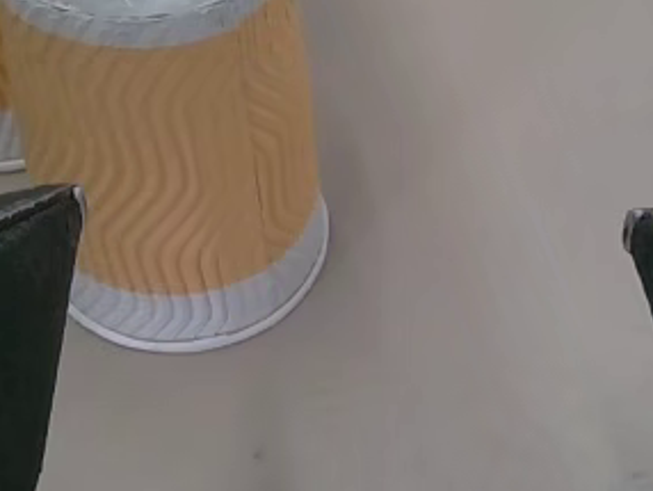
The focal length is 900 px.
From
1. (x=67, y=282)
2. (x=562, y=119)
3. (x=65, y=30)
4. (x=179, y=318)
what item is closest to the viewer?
(x=67, y=282)

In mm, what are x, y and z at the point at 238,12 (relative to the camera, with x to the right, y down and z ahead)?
(-16, -42, 159)

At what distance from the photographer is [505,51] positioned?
0.897 feet

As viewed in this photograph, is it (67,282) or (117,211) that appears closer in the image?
(67,282)

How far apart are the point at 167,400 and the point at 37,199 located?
11.5 cm

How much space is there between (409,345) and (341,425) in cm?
2.5

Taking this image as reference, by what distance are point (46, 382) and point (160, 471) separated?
104mm

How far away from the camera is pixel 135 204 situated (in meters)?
0.177

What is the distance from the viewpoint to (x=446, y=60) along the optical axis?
0.270 metres

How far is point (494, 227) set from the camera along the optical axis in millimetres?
230

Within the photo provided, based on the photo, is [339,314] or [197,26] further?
[339,314]

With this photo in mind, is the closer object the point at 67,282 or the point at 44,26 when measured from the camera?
the point at 67,282

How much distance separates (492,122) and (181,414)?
120 millimetres

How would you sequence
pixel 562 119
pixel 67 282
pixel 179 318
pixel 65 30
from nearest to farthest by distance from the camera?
1. pixel 67 282
2. pixel 65 30
3. pixel 179 318
4. pixel 562 119

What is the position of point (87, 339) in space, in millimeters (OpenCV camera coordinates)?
(-55, 21, 207)

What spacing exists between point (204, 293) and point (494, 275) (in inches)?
2.81

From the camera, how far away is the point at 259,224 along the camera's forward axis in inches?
7.52

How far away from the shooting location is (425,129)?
0.252m

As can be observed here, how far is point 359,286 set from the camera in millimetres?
218

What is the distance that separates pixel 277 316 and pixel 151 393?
0.111 ft

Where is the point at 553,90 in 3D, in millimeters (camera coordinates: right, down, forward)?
(66, -45, 262)

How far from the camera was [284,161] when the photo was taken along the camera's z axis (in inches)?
7.37

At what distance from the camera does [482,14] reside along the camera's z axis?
0.285 metres
